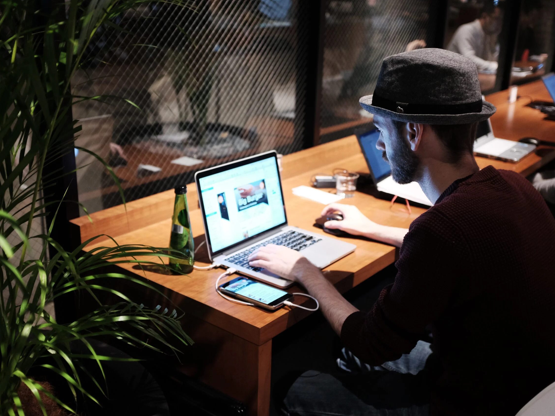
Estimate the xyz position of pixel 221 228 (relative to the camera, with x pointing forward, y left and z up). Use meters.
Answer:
(1.68, 0.17, -0.06)

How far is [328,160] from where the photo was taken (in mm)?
2773

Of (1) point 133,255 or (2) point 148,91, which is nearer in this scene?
(1) point 133,255

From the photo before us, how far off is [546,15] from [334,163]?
3.85 metres

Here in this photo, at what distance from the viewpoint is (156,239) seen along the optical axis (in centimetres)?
184

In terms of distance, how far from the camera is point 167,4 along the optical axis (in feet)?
6.41

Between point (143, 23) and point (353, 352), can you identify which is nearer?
point (353, 352)

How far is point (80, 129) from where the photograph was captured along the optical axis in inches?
43.0

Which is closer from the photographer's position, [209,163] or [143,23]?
[143,23]

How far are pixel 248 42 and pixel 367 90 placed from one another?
3.79 feet

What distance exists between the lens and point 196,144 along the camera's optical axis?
7.39ft

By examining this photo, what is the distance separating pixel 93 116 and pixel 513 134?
2.61 metres

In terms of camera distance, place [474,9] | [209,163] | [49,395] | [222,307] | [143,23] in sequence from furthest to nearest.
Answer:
[474,9], [209,163], [143,23], [222,307], [49,395]

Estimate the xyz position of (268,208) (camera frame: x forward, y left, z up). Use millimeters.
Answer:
(1857, 30, -1)

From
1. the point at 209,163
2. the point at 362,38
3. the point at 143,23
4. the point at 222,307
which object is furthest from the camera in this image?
the point at 362,38

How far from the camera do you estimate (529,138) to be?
3223mm

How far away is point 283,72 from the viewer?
261 cm

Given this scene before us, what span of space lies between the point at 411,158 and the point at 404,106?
13 cm

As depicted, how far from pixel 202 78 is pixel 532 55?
4.23m

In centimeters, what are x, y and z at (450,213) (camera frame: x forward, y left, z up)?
(117, -36, -1)

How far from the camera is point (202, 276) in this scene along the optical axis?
160 cm

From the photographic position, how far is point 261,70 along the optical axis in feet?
8.10

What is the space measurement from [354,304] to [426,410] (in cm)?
125
